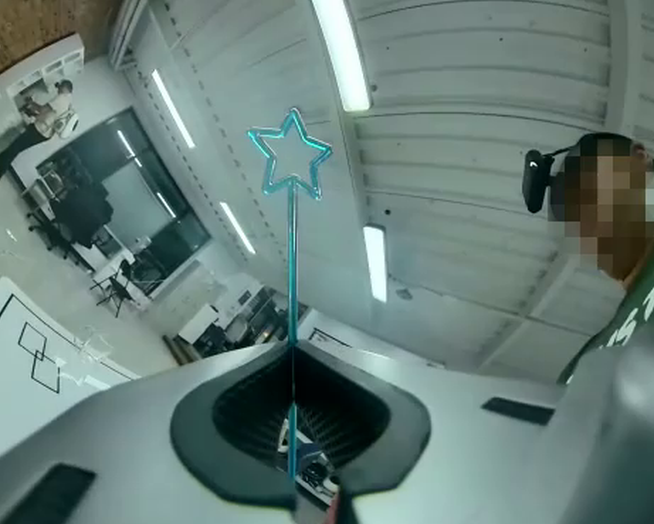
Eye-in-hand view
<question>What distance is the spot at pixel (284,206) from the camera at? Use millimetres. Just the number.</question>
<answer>3081</answer>
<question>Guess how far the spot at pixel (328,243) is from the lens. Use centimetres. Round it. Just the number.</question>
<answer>318</answer>
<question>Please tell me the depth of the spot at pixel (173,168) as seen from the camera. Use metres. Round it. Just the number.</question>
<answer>3.74</answer>
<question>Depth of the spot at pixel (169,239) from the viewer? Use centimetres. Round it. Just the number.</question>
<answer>426</answer>
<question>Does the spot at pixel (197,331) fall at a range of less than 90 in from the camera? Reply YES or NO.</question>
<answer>NO.</answer>
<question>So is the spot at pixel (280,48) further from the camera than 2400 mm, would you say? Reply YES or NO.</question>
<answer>NO.</answer>
